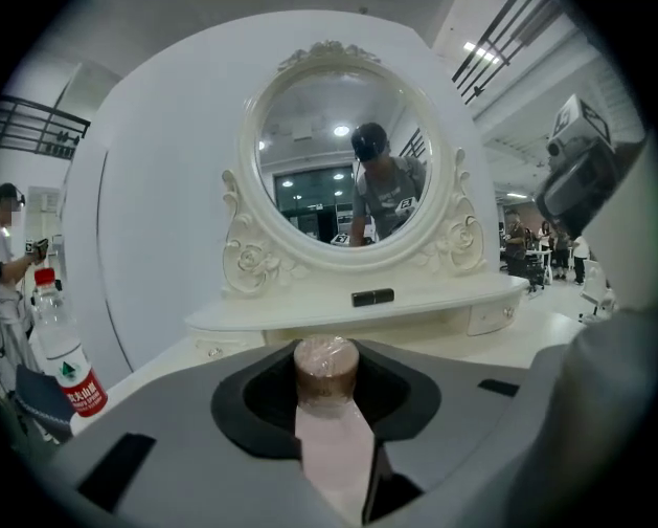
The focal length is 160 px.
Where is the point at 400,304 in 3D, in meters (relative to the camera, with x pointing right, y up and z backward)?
(0.117, -0.066, -0.244)

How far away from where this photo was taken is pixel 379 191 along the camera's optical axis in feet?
1.161

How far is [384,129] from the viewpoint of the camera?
1.078 feet

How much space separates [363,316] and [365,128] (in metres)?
0.449

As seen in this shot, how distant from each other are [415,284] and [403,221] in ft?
0.478

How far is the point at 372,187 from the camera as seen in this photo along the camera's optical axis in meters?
0.355

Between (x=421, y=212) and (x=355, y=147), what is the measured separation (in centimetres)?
22.9

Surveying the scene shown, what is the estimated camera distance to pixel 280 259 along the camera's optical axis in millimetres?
337

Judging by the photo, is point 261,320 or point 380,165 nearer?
point 261,320

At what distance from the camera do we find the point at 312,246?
33.1 cm

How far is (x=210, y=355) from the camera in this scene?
0.216 meters

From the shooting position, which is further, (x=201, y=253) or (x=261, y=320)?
(x=201, y=253)

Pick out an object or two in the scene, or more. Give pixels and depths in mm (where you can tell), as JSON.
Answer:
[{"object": "raised shelf", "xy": [274, 308], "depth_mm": 284}, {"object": "small container", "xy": [325, 365]}]

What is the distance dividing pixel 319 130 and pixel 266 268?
376 mm

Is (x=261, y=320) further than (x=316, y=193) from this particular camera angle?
No

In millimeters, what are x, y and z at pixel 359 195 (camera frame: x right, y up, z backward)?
(73, 166, -360)

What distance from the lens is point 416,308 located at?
0.226 m

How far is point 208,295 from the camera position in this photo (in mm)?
364
